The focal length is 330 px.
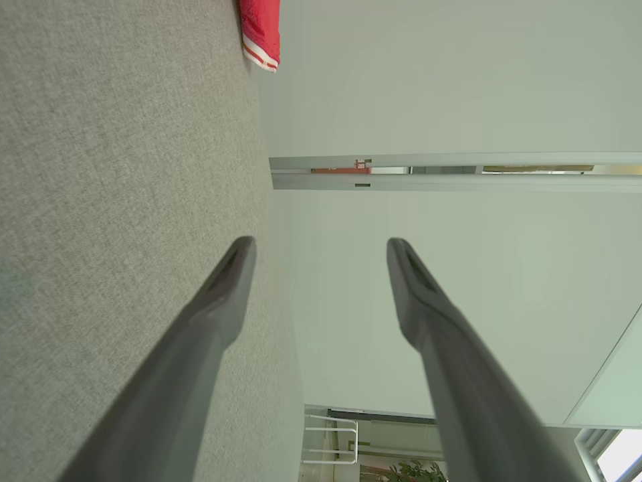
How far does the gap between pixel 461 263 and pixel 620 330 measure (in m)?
0.521

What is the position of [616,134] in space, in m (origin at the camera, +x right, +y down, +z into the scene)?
(0.593, -0.214, 0.644)

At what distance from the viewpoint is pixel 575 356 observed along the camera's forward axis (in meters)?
0.988

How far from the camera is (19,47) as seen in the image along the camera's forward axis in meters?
0.107

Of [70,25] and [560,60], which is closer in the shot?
[70,25]

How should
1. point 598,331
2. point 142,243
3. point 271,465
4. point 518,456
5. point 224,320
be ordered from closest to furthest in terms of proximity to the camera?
point 518,456, point 224,320, point 142,243, point 271,465, point 598,331

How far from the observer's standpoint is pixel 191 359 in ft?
0.218

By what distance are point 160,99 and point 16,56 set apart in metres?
0.081

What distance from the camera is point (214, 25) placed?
0.248m

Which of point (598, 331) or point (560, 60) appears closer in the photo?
point (560, 60)

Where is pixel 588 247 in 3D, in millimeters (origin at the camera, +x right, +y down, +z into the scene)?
(639, 15, 787)

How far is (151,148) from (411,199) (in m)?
0.661

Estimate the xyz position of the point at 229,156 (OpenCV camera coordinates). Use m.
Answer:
(-0.079, -0.074, 0.280)

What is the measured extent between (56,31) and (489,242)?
33.96 inches

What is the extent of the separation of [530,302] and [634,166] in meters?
0.398

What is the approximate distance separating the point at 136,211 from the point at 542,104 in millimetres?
747

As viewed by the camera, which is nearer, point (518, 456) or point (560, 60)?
point (518, 456)

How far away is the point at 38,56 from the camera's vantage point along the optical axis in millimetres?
115

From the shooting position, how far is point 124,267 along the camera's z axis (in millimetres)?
164

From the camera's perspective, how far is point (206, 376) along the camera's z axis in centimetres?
7.1

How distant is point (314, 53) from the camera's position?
62.3cm

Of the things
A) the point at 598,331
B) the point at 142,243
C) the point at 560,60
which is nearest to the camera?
the point at 142,243

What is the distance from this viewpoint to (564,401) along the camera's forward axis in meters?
1.107
